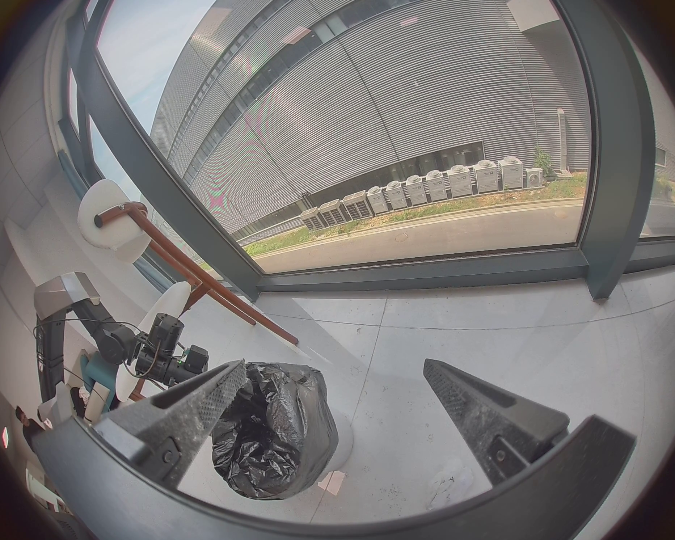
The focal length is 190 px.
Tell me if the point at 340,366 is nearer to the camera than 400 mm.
no

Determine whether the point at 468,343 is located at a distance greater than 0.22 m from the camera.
yes

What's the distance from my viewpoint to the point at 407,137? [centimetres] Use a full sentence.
The point at 407,137 has a depth from the camera of 35.9 cm.

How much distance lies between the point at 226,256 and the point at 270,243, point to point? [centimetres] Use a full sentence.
The distance of the point at 226,256 from the point at 270,243 is about 30.7 cm.

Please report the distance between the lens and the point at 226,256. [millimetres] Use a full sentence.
The point at 226,256 sits 941 mm from the camera.

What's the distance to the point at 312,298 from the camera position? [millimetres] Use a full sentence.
Seen from the camera, the point at 312,298 lies at a depth of 823 mm.

